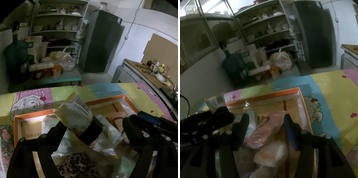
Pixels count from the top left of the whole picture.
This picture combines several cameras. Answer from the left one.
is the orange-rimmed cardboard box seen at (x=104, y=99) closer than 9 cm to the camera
no
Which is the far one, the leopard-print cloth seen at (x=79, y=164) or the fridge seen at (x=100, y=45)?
the fridge
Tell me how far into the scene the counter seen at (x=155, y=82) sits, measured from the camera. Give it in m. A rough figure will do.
0.69 m
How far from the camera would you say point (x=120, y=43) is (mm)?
1671 mm
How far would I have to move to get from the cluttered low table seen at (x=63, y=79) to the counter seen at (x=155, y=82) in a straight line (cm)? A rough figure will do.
95 cm
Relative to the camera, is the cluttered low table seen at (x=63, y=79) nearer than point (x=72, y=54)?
yes
